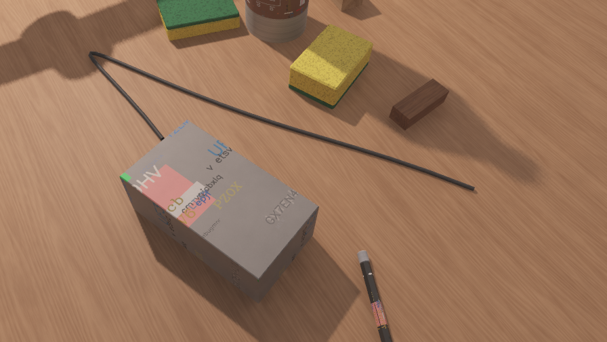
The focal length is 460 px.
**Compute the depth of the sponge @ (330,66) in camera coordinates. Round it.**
58 centimetres

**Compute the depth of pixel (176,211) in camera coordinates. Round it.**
42 centimetres

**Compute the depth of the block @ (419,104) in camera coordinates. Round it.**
58 centimetres

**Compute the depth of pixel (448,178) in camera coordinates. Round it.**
54 centimetres

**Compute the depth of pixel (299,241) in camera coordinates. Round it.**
45 centimetres

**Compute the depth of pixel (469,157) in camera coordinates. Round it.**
56 centimetres

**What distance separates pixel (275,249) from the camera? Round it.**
41 centimetres

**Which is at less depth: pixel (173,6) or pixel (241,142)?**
pixel (241,142)

